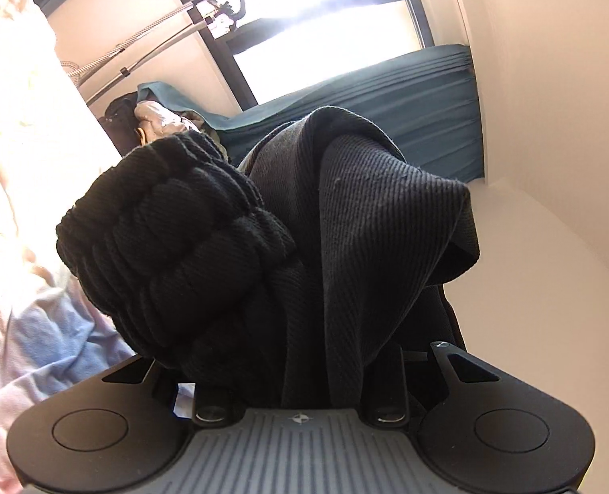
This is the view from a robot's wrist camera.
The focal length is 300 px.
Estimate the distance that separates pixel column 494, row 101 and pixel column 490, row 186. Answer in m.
approx. 0.69 metres
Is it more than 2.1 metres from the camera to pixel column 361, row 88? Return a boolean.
false
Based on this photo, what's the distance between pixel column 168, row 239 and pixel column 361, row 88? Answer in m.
approx. 1.70 metres
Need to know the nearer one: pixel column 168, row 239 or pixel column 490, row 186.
pixel column 168, row 239
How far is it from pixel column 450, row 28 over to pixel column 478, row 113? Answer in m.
approx. 0.66 metres
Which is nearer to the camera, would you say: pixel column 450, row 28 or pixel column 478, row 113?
pixel column 450, row 28
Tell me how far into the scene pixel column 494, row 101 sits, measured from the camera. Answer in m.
approx. 1.60 metres
